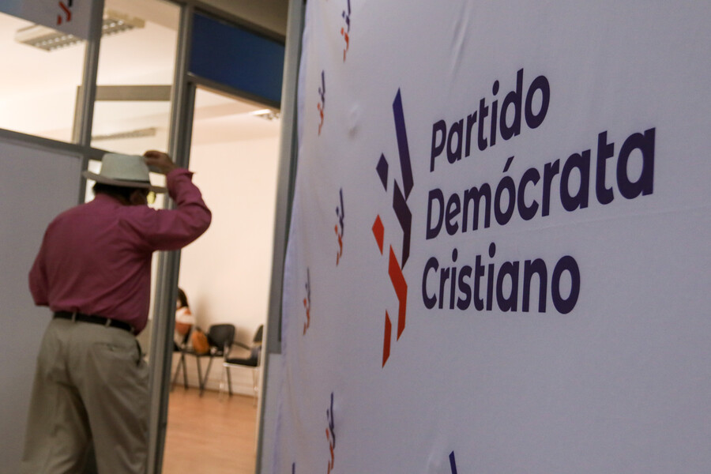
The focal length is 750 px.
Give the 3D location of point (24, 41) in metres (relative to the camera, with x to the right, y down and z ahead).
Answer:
(-1.80, -1.06, 4.08)

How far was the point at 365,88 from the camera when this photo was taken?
229cm

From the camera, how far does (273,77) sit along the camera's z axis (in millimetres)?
5426

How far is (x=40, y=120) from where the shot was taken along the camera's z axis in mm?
4152

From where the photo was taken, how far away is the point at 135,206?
10.8ft

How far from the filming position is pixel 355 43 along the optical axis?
8.01 ft

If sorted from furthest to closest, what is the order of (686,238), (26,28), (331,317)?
(26,28) → (331,317) → (686,238)

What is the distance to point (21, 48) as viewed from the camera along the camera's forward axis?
13.3 feet

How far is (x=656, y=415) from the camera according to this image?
3.22 feet

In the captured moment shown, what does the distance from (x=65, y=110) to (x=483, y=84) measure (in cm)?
341

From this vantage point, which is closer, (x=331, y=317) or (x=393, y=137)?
(x=393, y=137)

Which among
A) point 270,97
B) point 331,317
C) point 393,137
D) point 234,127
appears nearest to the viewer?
point 393,137

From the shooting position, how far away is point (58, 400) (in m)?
3.16

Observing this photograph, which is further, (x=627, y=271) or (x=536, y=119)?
(x=536, y=119)

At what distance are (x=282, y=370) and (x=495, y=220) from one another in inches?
78.2

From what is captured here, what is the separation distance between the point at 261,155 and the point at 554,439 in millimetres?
9641

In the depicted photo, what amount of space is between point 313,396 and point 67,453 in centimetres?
123

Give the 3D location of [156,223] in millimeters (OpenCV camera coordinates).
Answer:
(-862, -60, 3244)

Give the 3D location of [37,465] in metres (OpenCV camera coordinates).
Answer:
(-1.33, 0.96, 3.15)

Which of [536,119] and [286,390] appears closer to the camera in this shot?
[536,119]

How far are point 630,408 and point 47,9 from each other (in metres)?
4.02

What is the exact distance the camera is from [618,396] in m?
1.06

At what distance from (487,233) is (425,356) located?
375mm
